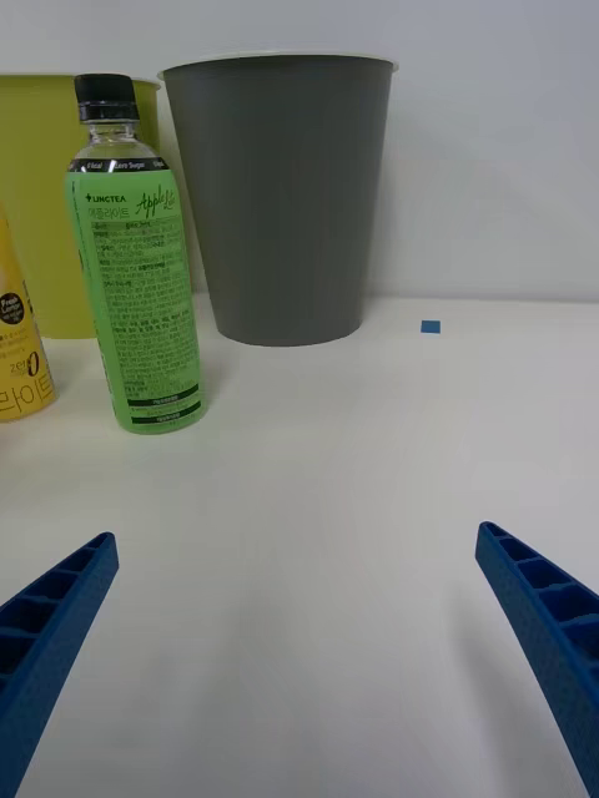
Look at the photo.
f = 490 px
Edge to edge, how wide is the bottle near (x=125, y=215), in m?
0.060 m
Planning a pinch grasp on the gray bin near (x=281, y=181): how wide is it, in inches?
6.5 in
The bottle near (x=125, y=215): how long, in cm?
20.4 cm
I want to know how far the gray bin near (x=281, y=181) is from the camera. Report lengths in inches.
15.3 in
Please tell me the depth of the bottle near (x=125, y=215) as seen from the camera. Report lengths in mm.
262 mm
